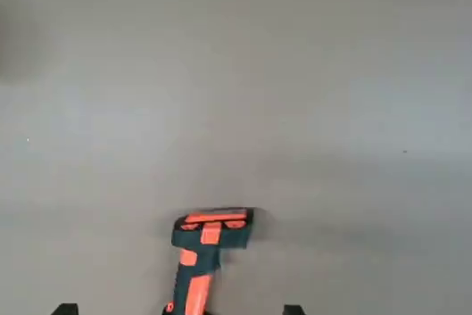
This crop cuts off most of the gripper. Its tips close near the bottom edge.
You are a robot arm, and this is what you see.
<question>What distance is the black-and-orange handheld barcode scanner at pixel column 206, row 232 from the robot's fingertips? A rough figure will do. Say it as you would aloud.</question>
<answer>twenty-seven centimetres</answer>
